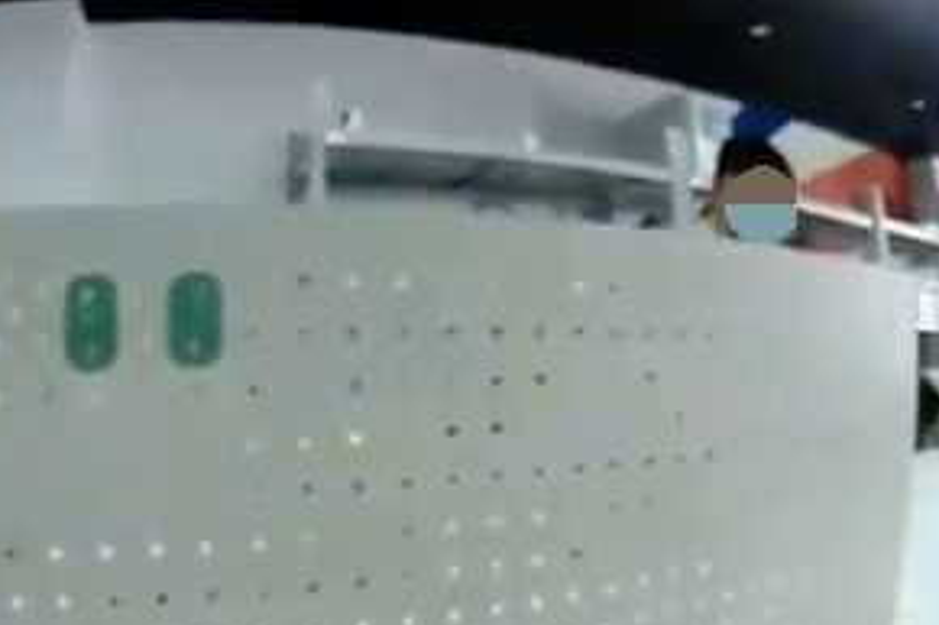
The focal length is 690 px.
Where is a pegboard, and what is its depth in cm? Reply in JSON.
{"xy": [422, 490], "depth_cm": 35.6}
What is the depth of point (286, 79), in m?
2.659
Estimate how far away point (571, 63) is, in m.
3.090
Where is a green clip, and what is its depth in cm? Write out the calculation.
Position in the image: (192, 296)
Edges: (195, 273), (195, 367)
Span in pixels = 367 - 273 = 94 px
True span: about 4.5 cm
Distance from the camera = focal length * true span / span in pixels = 690 * 4.5 / 94 = 33.0 cm
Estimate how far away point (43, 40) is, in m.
2.184
